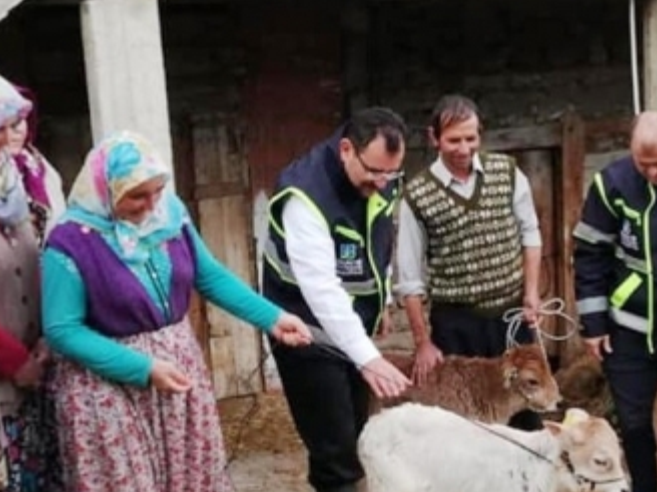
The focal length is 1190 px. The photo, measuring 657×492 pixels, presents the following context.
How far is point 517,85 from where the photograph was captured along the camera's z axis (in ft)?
26.2

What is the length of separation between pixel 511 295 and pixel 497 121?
322cm

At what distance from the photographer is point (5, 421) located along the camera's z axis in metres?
3.60

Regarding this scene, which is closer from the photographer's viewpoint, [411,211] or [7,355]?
[7,355]

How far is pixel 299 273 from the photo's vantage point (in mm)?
3944

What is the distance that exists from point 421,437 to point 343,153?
3.21ft

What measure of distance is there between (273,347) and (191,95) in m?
3.46

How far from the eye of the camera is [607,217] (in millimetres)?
4466

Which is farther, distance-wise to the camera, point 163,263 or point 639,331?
point 639,331

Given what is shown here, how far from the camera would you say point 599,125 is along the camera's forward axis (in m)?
8.20

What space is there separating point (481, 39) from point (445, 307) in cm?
341

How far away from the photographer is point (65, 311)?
11.2 ft

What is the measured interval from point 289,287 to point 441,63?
4033mm

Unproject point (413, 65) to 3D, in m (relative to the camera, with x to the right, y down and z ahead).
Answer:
(0.56, -1.20, 7.79)

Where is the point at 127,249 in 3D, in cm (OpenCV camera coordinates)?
(-57, 1, 345)

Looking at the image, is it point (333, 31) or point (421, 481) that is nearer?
point (421, 481)

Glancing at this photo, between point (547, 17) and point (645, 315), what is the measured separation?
405 cm

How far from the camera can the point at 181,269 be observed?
3623mm

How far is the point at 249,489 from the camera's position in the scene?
597cm

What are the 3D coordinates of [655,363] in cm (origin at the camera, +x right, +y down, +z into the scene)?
(127, 46, 456)

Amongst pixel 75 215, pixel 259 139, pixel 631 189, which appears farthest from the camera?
pixel 259 139

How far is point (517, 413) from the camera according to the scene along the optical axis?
15.6 ft

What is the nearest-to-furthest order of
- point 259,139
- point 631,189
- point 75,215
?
point 75,215 → point 631,189 → point 259,139
